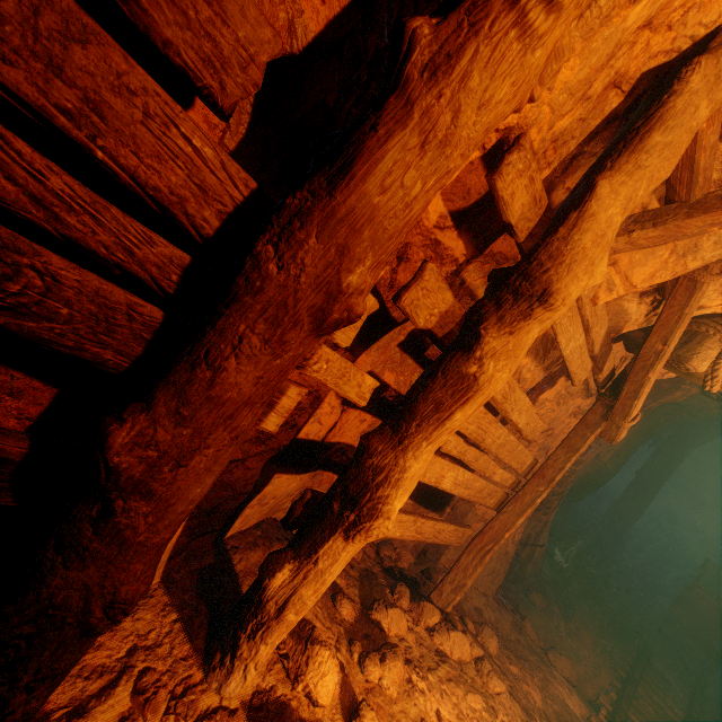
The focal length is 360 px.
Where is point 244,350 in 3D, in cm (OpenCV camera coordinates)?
(-34, -3, 104)

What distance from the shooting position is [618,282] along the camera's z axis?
106 inches

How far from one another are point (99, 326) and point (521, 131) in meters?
1.93

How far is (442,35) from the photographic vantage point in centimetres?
94

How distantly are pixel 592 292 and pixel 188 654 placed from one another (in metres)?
3.47

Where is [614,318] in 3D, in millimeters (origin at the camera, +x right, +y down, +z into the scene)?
(2331, -389, 3322)

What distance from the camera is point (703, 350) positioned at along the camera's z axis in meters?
3.35

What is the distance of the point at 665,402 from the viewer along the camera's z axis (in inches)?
226

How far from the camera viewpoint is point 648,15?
1568mm

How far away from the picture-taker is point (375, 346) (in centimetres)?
248

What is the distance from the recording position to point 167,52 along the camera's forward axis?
2.73 ft

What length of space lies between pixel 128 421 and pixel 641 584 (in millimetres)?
11232

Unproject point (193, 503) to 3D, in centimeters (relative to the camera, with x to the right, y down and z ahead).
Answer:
(-55, 47, 118)

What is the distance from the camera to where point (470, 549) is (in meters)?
3.88

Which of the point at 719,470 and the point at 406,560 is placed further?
the point at 719,470

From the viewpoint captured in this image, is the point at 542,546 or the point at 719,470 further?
the point at 719,470

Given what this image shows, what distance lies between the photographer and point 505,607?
5289 millimetres

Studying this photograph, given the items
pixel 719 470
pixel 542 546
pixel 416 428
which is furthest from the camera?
pixel 719 470

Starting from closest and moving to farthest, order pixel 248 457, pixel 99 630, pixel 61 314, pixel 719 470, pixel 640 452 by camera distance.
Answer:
1. pixel 61 314
2. pixel 99 630
3. pixel 248 457
4. pixel 719 470
5. pixel 640 452

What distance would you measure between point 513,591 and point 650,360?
195 inches

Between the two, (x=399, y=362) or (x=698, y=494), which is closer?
(x=399, y=362)

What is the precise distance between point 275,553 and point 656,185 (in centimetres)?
273

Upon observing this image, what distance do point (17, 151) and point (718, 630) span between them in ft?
31.0
